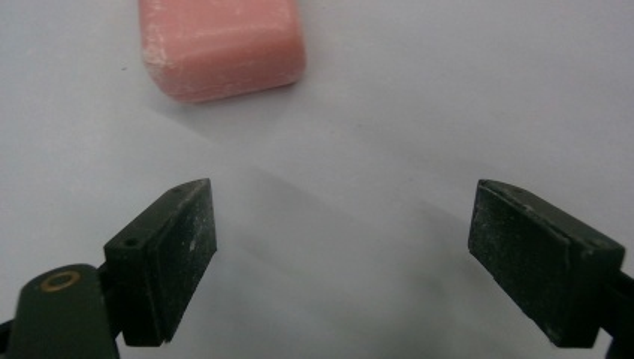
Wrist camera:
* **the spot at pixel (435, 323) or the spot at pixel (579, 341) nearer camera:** the spot at pixel (579, 341)
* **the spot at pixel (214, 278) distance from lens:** 107 millimeters
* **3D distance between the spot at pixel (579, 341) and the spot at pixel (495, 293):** 41 millimeters
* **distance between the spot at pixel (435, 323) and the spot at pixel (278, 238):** 57 millimeters
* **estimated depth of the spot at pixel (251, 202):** 114 millimeters
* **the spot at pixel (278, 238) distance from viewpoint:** 110 millimeters
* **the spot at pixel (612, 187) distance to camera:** 112 millimeters
